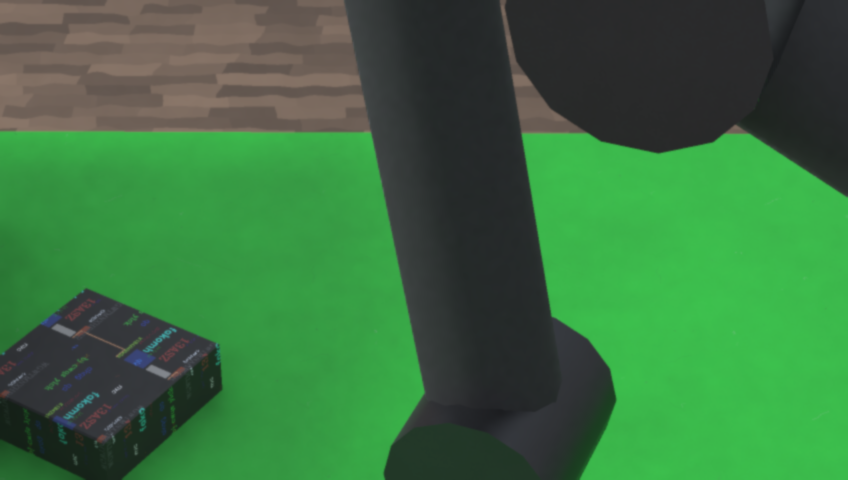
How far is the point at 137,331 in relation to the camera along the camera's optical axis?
991 mm

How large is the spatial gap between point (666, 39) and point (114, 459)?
0.544 m

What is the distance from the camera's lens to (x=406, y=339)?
40.65 inches

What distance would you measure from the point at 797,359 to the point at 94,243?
0.356 m

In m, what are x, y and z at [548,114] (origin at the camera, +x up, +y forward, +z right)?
(0.145, 2.499, 0.144)

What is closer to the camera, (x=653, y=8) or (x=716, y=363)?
(x=653, y=8)

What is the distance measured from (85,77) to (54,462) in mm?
1650

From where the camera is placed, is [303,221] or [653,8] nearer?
[653,8]

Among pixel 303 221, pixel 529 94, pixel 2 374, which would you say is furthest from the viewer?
pixel 529 94

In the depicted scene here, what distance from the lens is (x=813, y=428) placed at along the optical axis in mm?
980

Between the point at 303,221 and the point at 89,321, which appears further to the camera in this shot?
the point at 303,221

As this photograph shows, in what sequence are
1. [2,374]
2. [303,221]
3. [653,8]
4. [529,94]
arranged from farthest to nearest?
[529,94]
[303,221]
[2,374]
[653,8]

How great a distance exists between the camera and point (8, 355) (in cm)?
97.7

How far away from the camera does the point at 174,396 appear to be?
0.966m

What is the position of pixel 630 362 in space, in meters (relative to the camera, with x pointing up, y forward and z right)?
(-0.058, 1.019, 0.098)

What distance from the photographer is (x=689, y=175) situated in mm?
1147

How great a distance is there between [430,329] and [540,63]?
0.217m

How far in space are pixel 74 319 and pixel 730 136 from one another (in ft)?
1.268

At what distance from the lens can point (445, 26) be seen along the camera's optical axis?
0.609m

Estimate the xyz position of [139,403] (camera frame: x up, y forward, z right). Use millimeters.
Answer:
(-72, 950, -125)

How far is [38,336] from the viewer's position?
0.988 metres

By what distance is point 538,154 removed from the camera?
45.80 inches

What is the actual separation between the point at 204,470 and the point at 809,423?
0.275m
